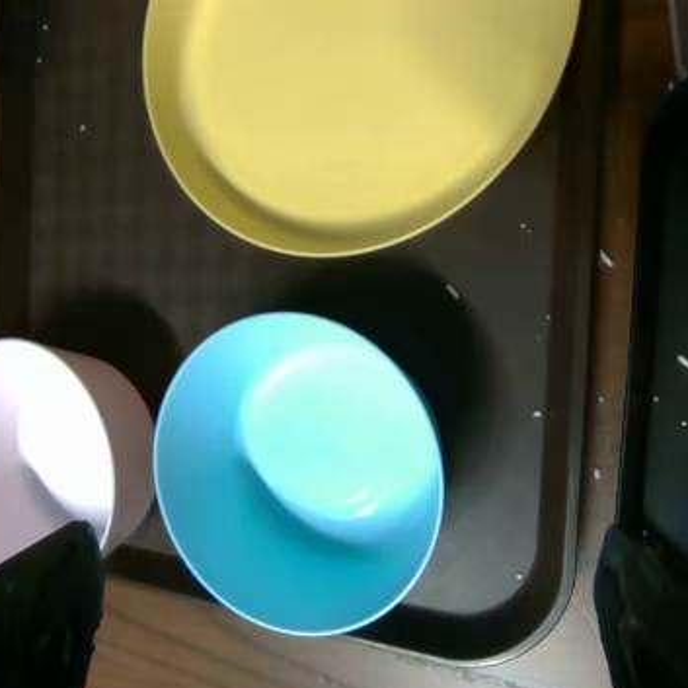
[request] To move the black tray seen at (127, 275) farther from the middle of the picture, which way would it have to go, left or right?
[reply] left
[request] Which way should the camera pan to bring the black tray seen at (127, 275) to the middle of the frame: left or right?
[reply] left
